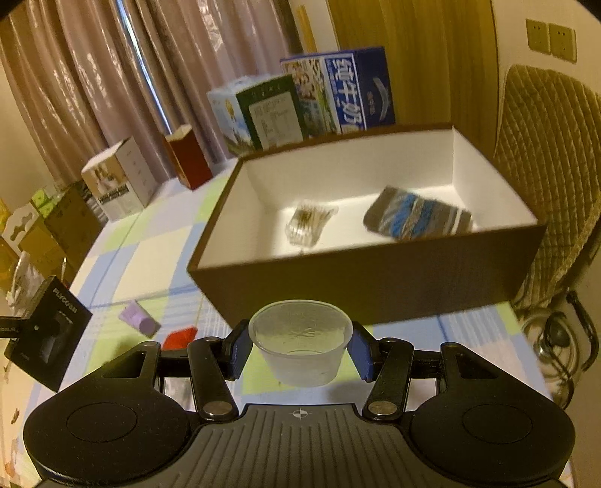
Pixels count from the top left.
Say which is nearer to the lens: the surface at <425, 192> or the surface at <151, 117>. surface at <425, 192>
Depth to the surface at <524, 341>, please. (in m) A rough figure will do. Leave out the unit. 0.22
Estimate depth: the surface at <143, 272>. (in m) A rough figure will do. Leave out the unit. 0.48
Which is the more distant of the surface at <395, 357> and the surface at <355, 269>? surface at <355, 269>
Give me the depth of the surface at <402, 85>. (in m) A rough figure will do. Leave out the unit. 0.61
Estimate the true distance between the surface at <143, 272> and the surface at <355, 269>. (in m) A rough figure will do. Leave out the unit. 0.43
